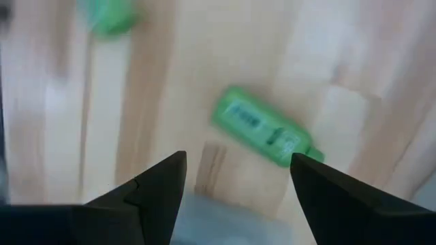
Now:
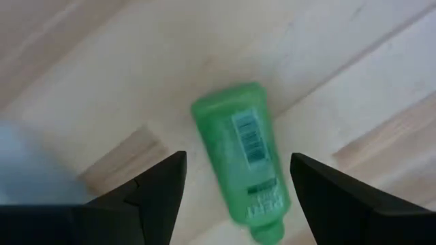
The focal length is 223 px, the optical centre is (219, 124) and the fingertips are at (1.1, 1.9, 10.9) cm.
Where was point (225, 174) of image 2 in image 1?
[249, 139]
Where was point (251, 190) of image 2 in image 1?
[270, 142]
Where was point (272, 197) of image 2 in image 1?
[288, 138]
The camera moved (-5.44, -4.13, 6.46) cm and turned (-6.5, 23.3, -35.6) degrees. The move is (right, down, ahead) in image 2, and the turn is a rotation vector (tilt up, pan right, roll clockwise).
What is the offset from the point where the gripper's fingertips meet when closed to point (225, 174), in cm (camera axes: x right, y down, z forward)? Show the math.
In image 1: (249, 139)
Lens distortion: small
With the camera's turn undone = (249, 139) rotated by (6.5, -23.3, 35.6) degrees = (155, 102)
Parallax in y = 102 − 174 = -72 px
Pixels from centre = 102 − 124 = -22 px
Depth = (focal length × move down − pixels from centre × move ahead) / parallax = (223 × (-4.13) − (-22) × 6.46) / (-72) = (-920.99 − (-142.12)) / (-72) = -778.87 / (-72) = 10.8 cm
Right of the camera = (x − centre x) × depth / focal length = (225 − 219) × 10.8 / 223 = 0.3 cm
Down from the camera = (y − centre y) × depth / focal length = (174 − 124) × 10.8 / 223 = 2.4 cm
From the fingertips = (right, down, depth) − fingertips = (0.3, 2.4, 10.8) − (1.1, 1.9, 10.9) = (-0.8, 0.5, -0.1) cm
Between the fingers? yes
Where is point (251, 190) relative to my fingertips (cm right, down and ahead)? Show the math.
In image 1: (270, 142)
Lens distortion: small
With the camera's turn undone = (270, 142) rotated by (6.5, -23.3, 35.6) degrees = (171, 116)
Parallax in x = 171 − 251 = -80 px
Pixels from centre = 171 − 219 = -48 px
Depth = (focal length × move right − pixels from centre × move ahead) / parallax = (223 × (-5.44) − (-48) × 6.46) / (-80) = (-1213.12 − (-310.08)) / (-80) = -903.04 / (-80) = 11.3 cm
Right of the camera = (x − centre x) × depth / focal length = (251 − 219) × 11.3 / 223 = 1.6 cm
Down from the camera = (y − centre y) × depth / focal length = (190 − 124) × 11.3 / 223 = 3.3 cm
From the fingertips = (right, down, depth) − fingertips = (1.6, 3.3, 11.3) − (1.1, 1.9, 10.9) = (0.5, 1.4, 0.4) cm
Between the fingers? maybe
